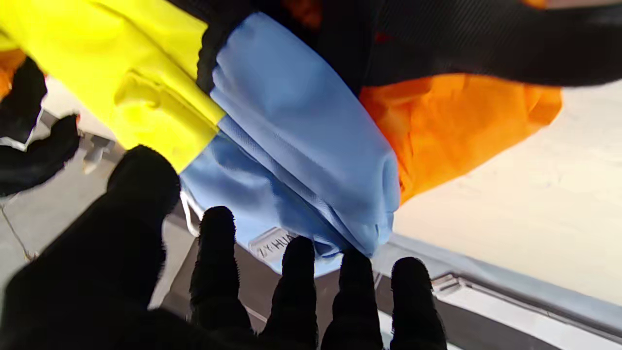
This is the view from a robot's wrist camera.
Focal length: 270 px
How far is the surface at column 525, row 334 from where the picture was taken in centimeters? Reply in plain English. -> Roughly 39.1 centimeters from the viewpoint.
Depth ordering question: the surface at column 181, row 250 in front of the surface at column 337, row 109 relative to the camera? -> no
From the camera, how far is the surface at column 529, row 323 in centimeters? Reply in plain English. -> I'd say 38.9 centimeters.
